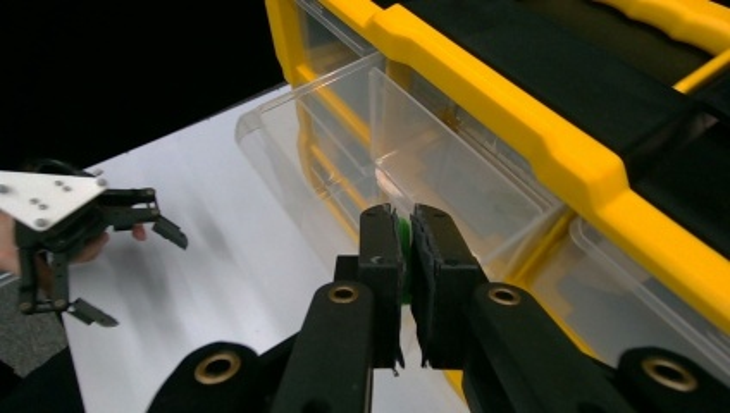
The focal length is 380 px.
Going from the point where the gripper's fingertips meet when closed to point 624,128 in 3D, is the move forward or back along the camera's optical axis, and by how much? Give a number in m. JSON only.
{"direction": "forward", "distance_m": 0.022}

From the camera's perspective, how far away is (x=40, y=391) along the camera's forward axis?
43.6 centimetres

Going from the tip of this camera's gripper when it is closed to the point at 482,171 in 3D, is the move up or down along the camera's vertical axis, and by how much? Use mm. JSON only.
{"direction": "up", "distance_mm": 22}

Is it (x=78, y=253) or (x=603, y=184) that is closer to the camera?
(x=603, y=184)

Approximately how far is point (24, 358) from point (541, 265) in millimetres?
1438

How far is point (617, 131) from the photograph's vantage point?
0.134 meters

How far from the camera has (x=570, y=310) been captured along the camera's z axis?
7.19 inches

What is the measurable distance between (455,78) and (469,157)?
0.035 metres

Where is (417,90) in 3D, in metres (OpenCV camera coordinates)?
(0.029, -0.063, 0.202)

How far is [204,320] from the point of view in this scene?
1.362ft

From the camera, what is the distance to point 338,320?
0.203ft

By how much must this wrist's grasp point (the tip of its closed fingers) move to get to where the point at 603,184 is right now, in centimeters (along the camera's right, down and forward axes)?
(7.2, -1.4, 1.3)

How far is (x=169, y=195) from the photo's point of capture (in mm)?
511

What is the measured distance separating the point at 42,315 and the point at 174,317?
106.7cm

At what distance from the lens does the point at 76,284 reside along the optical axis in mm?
442

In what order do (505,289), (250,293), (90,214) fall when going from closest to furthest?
(505,289)
(90,214)
(250,293)

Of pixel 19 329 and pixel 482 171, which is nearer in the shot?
pixel 482 171

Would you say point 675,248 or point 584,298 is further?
point 584,298

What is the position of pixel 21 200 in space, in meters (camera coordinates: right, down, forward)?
(-0.268, -0.004, 0.290)

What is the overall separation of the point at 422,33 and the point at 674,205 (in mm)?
118

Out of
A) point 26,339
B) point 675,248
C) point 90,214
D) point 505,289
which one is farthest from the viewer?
point 26,339

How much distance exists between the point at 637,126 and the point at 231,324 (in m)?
0.404

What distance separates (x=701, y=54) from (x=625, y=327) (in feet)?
0.451

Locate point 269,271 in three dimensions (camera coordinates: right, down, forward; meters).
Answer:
(-0.113, 0.078, 0.448)

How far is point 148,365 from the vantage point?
39.0cm

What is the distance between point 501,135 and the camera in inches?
5.99

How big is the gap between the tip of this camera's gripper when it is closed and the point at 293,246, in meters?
0.368
